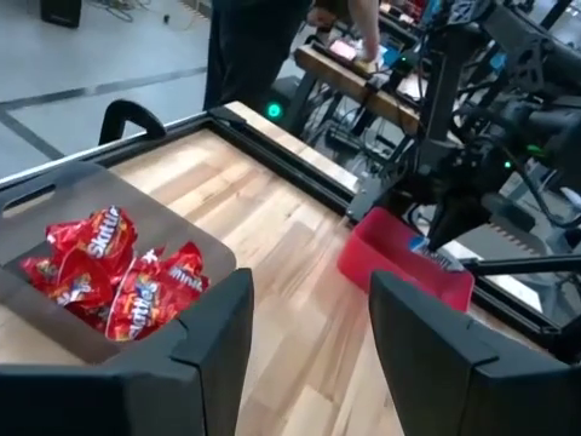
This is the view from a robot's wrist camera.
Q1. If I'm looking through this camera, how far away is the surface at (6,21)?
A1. 251.5 cm

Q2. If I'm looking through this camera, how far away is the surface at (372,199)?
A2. 72.0 cm

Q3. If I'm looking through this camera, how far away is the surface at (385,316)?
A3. 9.2 cm

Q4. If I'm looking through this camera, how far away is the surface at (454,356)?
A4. 6.6 cm

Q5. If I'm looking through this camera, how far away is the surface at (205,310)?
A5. 7.7 cm

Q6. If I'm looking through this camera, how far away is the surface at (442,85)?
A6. 58.3 cm

